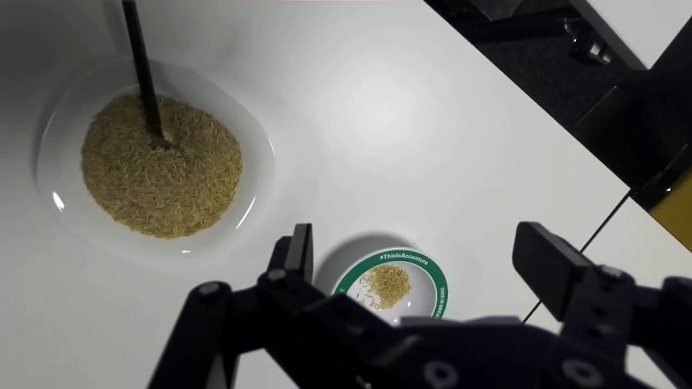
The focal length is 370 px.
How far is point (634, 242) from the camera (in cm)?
60.6
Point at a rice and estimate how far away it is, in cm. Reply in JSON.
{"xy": [162, 189], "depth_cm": 39.8}
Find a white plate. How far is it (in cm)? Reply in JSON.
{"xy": [109, 80], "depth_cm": 35.0}
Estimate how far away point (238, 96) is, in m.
0.405
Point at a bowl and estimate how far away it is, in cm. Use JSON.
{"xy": [424, 303], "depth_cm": 51.1}
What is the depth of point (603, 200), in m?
0.565
